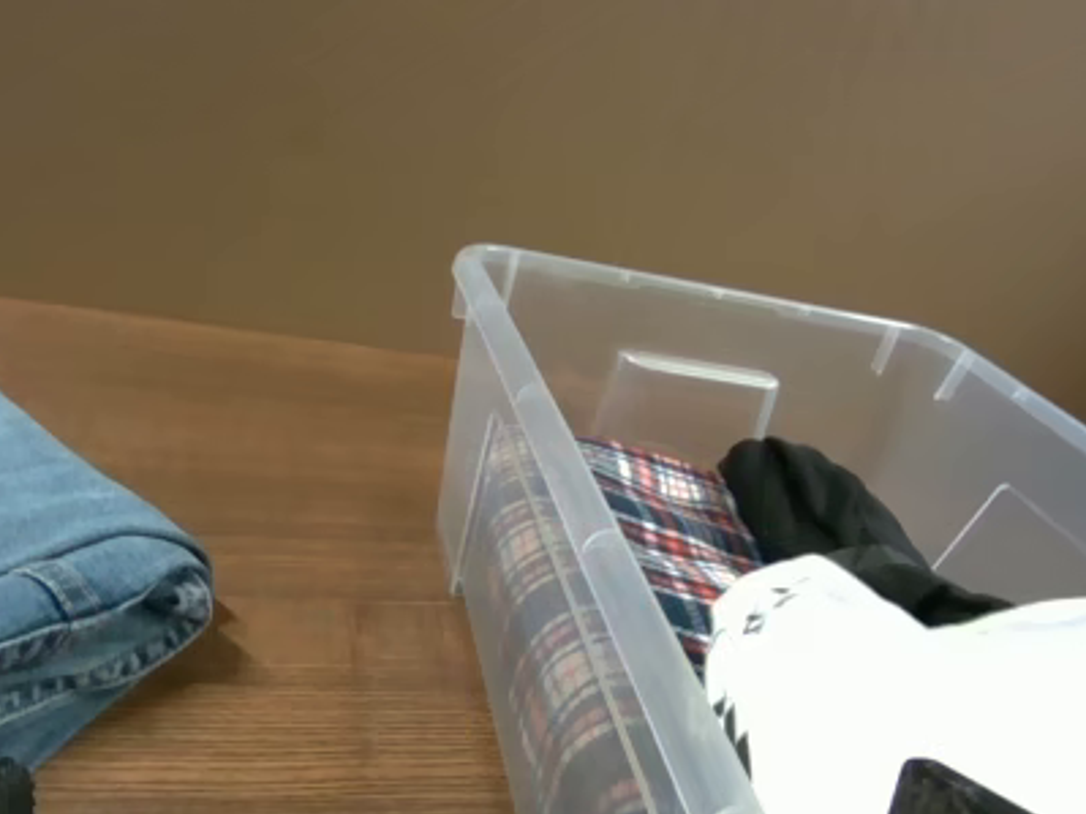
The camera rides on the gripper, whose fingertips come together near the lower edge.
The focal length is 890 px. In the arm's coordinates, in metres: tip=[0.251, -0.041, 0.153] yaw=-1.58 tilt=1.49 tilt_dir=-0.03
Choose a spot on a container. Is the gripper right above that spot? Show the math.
Container: pixel (687, 295)
Where the gripper would land: below the image
Offset right in the image ≈ 0.115 m
Offset up in the image ≈ 0.353 m
Image right, in the arm's axes = (cos(yaw), sin(yaw)) = (cos(-1.58), sin(-1.58)) = (-0.009, -1.000)
Image up, in the arm's axes = (-sin(yaw), cos(yaw)) = (1.000, -0.009)
Move = offset right · image right + offset up · image up = 0.115 · (-0.009, -1.000) + 0.353 · (1.000, -0.009) = (0.352, -0.118) m
Goal = tip + move = (0.251, -0.041) + (0.352, -0.118) = (0.603, -0.159) m
Distance to move = √(0.352² + (-0.118)²) = 0.371 m
Lined up (within 0.02 m)? 0.371 ≥ 0.02, so no
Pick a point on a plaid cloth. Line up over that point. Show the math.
Plaid cloth: pixel (654, 518)
Where the gripper would land: below the image
Offset right in the image ≈ 0.108 m
Offset up in the image ≈ 0.262 m
Image right, in the arm's axes = (cos(yaw), sin(yaw)) = (cos(-1.58), sin(-1.58)) = (-0.009, -1.000)
Image up, in the arm's axes = (-sin(yaw), cos(yaw)) = (1.000, -0.009)
Move = offset right · image right + offset up · image up = 0.108 · (-0.009, -1.000) + 0.262 · (1.000, -0.009) = (0.261, -0.110) m
Goal = tip + move = (0.251, -0.041) + (0.261, -0.110) = (0.512, -0.151) m
Distance to move = √(0.261² + (-0.110)²) = 0.283 m
Lined up to begin with (within 0.02 m)? 0.283 ≥ 0.02, so no
